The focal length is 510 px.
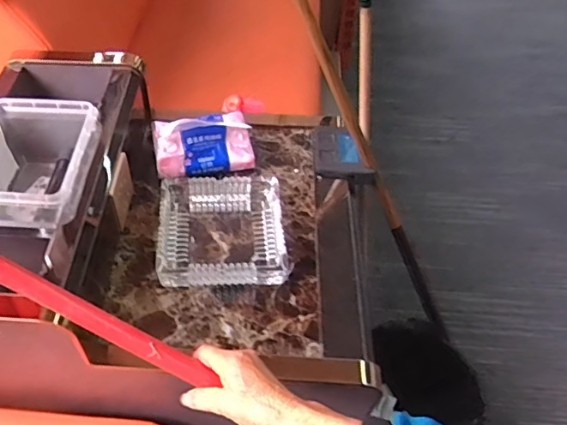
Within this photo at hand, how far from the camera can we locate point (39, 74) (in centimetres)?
79.4

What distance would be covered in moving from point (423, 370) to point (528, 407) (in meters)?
0.482

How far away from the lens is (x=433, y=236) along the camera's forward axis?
1639mm

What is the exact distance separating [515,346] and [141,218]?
122.9 centimetres

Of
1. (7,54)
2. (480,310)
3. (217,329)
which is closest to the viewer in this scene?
(217,329)

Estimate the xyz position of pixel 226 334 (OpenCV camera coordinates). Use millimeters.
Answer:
(-74, 155, 638)

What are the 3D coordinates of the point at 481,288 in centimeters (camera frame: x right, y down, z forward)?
(58.8, 23.2, 161.9)

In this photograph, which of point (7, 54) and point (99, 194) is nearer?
point (99, 194)

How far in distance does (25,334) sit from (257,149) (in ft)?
1.532

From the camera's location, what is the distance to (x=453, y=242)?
1659 mm

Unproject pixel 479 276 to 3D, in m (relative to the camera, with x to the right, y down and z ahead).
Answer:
(0.584, 0.197, 1.630)

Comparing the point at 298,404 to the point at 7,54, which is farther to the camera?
the point at 7,54

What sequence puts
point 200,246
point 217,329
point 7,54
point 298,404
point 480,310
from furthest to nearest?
point 480,310 > point 7,54 > point 200,246 > point 217,329 > point 298,404

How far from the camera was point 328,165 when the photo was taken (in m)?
0.824

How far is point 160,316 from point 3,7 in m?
0.543

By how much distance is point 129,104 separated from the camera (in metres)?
0.791

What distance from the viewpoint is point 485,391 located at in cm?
145.2

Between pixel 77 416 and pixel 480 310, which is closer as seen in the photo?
pixel 77 416

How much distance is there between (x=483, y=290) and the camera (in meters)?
1.615

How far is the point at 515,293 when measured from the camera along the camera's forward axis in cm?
163.2

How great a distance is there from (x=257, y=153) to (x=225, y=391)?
466 mm

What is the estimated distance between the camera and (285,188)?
0.807m

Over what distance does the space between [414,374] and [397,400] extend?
134 mm
